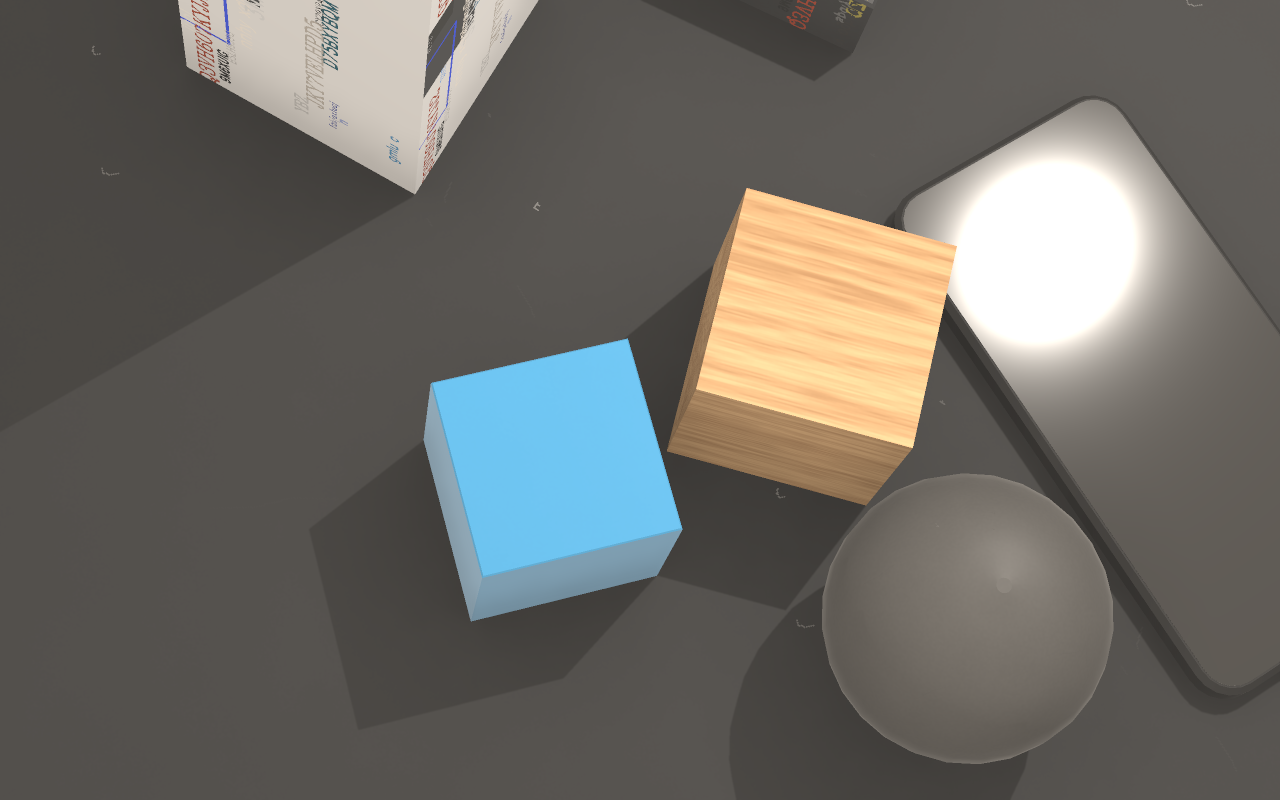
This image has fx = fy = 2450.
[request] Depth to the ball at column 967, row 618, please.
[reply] 53.2 cm
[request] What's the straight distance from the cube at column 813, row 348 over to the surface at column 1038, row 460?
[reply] 8.5 cm
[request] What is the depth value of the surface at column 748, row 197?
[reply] 57.0 cm
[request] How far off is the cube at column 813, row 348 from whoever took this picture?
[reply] 56.1 cm
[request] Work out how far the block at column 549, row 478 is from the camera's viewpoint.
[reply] 54.9 cm
